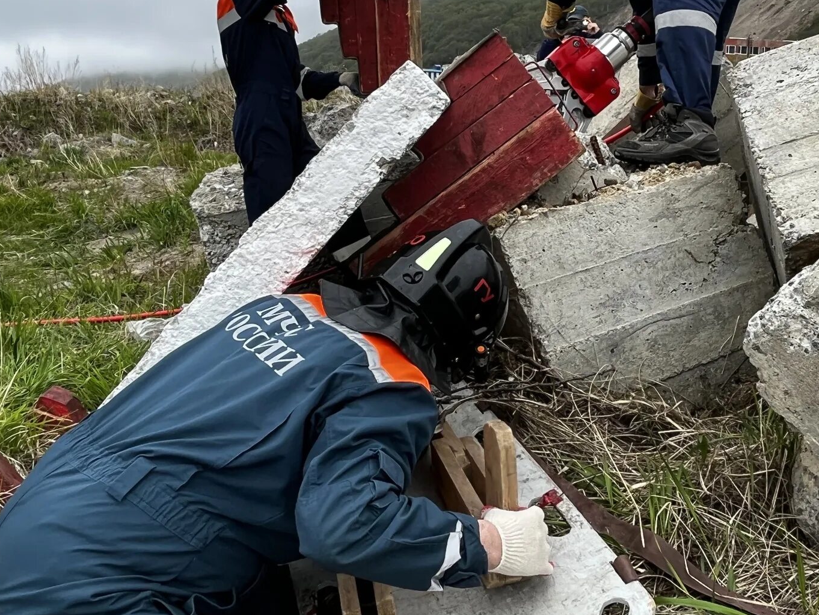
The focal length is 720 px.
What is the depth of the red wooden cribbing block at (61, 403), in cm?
258.2
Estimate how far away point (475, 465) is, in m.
2.057
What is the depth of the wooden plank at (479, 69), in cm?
256.4
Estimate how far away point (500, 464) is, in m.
1.880
